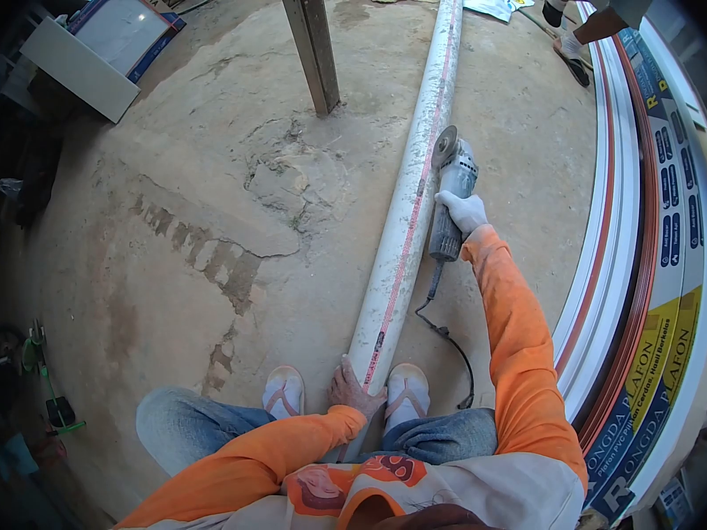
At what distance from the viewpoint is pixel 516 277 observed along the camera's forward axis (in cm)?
34.9

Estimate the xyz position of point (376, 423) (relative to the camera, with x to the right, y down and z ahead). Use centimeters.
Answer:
(5.5, 37.1, 55.6)

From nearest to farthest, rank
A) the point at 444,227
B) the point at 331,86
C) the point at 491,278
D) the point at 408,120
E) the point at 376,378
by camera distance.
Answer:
the point at 491,278, the point at 444,227, the point at 376,378, the point at 331,86, the point at 408,120

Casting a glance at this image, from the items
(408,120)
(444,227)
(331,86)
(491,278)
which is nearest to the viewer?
(491,278)

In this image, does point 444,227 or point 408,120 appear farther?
point 408,120

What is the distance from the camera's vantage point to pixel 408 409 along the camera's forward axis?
51.3 centimetres

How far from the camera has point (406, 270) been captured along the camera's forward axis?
50.1 cm

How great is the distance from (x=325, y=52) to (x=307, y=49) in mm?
54

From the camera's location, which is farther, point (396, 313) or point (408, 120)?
point (408, 120)

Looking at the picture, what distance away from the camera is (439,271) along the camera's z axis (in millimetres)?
458

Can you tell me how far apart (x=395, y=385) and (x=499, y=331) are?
11.38 inches

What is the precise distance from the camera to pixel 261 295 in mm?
624

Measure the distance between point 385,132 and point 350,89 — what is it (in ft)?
0.610

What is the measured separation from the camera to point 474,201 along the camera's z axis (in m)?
0.424

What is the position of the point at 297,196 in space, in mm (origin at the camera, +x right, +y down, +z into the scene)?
(-129, -158, 607)

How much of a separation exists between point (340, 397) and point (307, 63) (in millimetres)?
676

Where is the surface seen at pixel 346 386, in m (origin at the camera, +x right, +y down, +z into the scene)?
(-0.014, 0.225, 0.470)

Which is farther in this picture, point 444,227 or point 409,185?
point 409,185

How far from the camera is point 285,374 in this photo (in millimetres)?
573

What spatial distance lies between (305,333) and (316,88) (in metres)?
0.572

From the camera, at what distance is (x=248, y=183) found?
0.636 m

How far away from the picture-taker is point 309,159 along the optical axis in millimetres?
624

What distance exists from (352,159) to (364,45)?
1.534 feet
